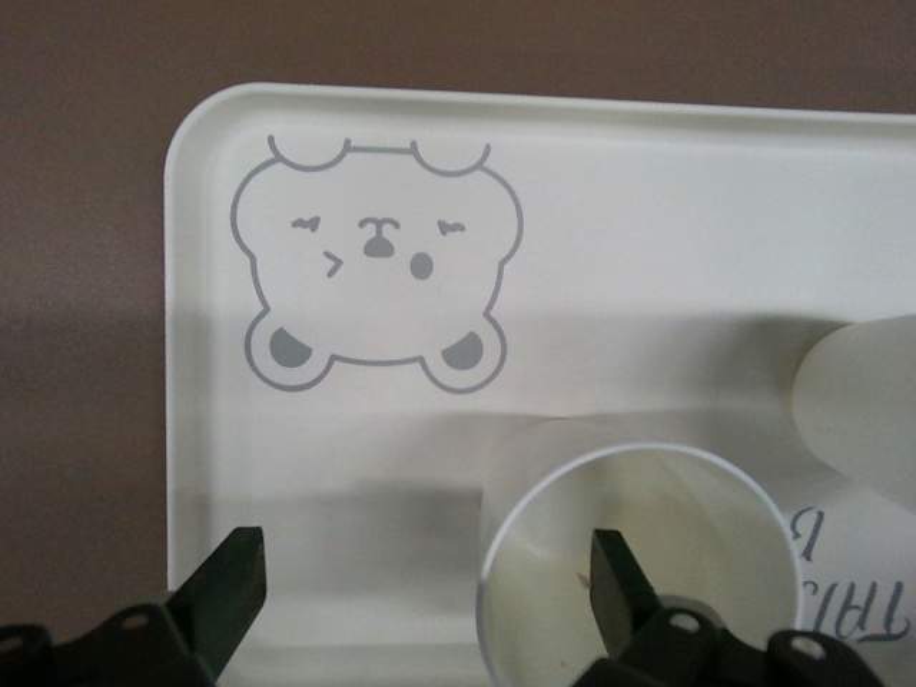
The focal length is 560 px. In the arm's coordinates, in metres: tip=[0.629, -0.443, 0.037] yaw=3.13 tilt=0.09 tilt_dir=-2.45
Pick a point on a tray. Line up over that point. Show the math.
Tray: at (541, 258)
Where the gripper would land: (427, 514)
Error right in the image ~ 0.044 m
Error up in the image ~ 0.094 m
Image right, in the arm's axes = (cos(yaw), sin(yaw)) = (cos(3.13), sin(3.13)) = (-1.000, 0.012)
Image up, in the arm's axes = (-sin(yaw), cos(yaw)) = (-0.012, -1.000)
Move = error right * image right + error up * image up = 0.044 * (-1.000, 0.012) + 0.094 * (-0.012, -1.000) = (-0.045, -0.093) m
New position = tip + move = (0.629, -0.443) + (-0.045, -0.093) = (0.584, -0.536) m
Length of the move = sqrt((-0.045)**2 + (-0.093)**2) = 0.103 m
Lined up before the move (within 0.02 m)? 0.103 >= 0.02, so no
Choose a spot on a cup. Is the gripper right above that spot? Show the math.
Cup: at (707, 536)
Where the gripper would land: (427, 514)
Error right in the image ~ 0.091 m
Error up in the image ~ 0.000 m
Image right, in the arm's axes = (cos(yaw), sin(yaw)) = (cos(3.13), sin(3.13)) = (-1.000, 0.012)
Image up, in the arm's axes = (-sin(yaw), cos(yaw)) = (-0.012, -1.000)
Move = error right * image right + error up * image up = 0.091 * (-1.000, 0.012) + 0.000 * (-0.012, -1.000) = (-0.091, 0.001) m
New position = tip + move = (0.629, -0.443) + (-0.091, 0.001) = (0.538, -0.442) m
Length of the move = sqrt((-0.091)**2 + 0.001**2) = 0.091 m
Lined up (within 0.02 m)? 0.091 >= 0.02, so no
